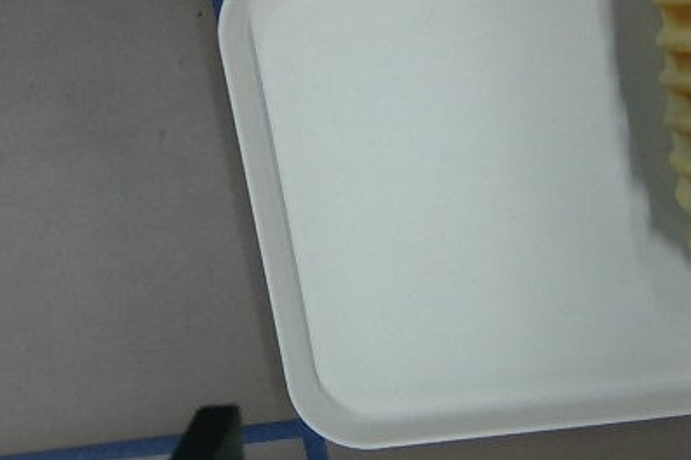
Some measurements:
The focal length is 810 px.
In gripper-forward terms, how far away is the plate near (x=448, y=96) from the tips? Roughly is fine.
approx. 18 cm

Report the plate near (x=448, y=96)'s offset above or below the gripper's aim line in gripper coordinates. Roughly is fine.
up by 5 cm

